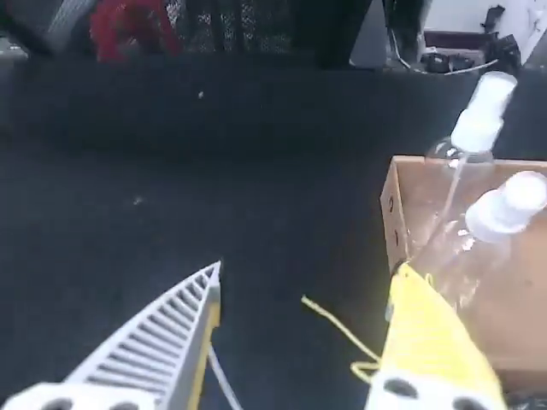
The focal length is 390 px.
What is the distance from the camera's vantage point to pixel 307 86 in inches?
16.53

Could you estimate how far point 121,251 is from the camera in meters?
0.31

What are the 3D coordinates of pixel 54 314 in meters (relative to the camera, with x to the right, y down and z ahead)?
(-0.149, 0.081, 0.278)

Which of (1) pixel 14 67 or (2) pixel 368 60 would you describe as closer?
(1) pixel 14 67

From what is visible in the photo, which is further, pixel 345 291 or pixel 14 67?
pixel 14 67

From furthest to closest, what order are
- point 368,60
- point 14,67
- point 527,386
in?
1. point 368,60
2. point 14,67
3. point 527,386

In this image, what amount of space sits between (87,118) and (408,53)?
1418 mm

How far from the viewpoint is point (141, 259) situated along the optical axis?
30.2 centimetres

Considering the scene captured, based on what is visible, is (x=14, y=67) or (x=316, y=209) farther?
(x=14, y=67)

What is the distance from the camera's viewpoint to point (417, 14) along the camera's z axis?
165.7cm

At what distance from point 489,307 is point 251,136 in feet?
0.79

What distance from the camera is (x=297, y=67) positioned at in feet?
1.45

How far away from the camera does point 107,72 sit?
0.45 meters

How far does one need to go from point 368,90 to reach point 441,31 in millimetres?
1401

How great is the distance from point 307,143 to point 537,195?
0.738 feet

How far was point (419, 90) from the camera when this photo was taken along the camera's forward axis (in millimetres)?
411

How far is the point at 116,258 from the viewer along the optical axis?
0.995 ft

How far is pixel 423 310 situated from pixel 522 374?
0.16 metres

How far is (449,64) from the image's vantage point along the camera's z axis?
4.809 ft

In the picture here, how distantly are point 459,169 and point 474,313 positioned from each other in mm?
102

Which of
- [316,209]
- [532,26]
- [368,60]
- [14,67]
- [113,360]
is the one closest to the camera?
[113,360]

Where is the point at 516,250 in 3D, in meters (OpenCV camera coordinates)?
(0.195, 0.039, 0.300)

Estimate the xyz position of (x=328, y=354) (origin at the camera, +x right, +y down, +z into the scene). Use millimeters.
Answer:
(43, 101, 257)
